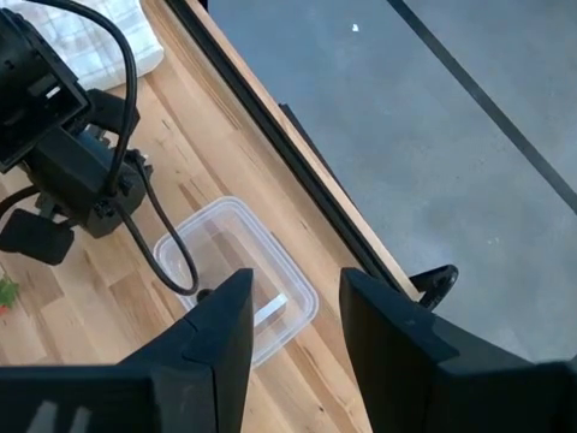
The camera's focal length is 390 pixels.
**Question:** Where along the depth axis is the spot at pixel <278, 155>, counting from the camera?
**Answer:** around 553 mm

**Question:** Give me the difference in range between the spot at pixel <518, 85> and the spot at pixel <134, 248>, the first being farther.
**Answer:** around 1467 mm

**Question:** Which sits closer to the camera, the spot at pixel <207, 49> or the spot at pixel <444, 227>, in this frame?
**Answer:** the spot at pixel <207, 49>

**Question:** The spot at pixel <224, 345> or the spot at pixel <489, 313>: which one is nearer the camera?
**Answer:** the spot at pixel <224, 345>

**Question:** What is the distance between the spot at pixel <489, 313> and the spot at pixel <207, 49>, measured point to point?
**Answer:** around 1394 mm

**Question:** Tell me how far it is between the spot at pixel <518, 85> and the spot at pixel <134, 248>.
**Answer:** around 2065 mm

